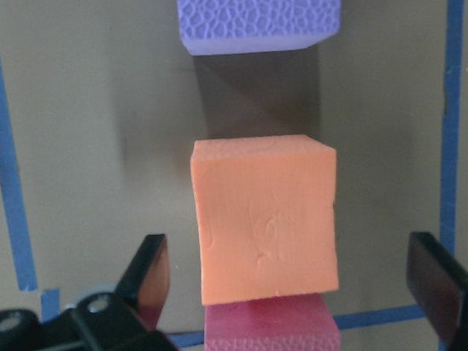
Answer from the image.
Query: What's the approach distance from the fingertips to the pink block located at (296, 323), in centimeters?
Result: Approximately 1.5 centimeters
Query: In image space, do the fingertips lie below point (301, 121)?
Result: Yep
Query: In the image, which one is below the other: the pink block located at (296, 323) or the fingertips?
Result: The pink block located at (296, 323)
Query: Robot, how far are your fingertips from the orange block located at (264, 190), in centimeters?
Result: Approximately 2.2 centimeters
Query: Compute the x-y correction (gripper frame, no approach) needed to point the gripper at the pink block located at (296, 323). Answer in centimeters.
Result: Right 0.6 centimeters; down 4.7 centimeters
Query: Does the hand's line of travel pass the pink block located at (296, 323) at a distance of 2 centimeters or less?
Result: Nope
